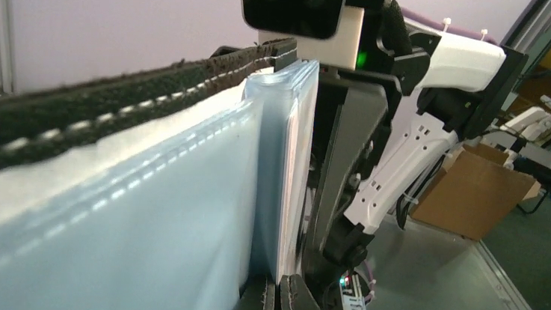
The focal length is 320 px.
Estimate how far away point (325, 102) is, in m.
0.16
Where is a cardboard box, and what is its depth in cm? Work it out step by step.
Location: (476, 190)
Edges: (454, 232), (506, 155)
Size in the image = √((506 - 454)² + (232 - 155)²) = 93 px
Actual size ≈ 24.4 cm
Depth = focal length × actual size / size in the image = 320 × 24.4 / 93 = 84.0 cm
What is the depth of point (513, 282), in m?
0.84
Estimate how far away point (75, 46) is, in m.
0.70
